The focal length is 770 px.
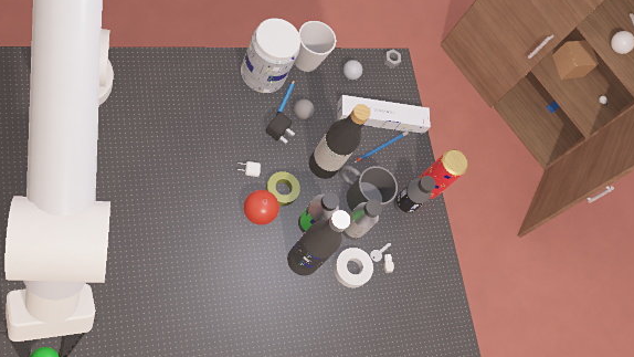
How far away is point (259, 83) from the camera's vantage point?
4.838 feet

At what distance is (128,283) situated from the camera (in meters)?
1.308

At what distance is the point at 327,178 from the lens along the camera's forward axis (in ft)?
4.853

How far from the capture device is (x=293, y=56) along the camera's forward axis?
141.5 cm

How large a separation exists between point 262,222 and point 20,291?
0.461 m

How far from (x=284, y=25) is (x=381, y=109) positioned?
26.2cm

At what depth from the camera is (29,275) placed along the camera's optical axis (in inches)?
35.16

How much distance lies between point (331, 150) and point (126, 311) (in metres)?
0.440

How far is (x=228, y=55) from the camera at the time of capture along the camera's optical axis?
1.520 m

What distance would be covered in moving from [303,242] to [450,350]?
1.198 ft

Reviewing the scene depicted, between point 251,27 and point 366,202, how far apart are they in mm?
1336

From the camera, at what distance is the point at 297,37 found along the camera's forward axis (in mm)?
1414

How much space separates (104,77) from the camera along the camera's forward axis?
131.6 cm

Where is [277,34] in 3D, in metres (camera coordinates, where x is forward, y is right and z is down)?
(1.404, -0.070, -0.260)

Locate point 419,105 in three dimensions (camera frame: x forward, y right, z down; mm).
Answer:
(1602, 214, -153)

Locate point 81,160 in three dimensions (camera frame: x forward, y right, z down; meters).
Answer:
(0.903, -0.269, -0.020)

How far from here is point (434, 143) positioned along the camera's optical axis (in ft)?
8.490
